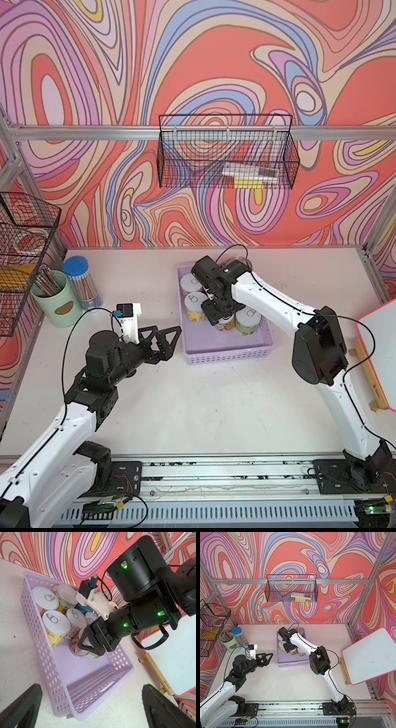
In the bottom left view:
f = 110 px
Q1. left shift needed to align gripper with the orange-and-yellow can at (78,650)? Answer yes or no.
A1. Yes

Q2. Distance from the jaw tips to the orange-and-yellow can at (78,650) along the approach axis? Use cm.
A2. For the fingertips to be even with the orange-and-yellow can at (78,650), the arm must advance 18.8 cm.

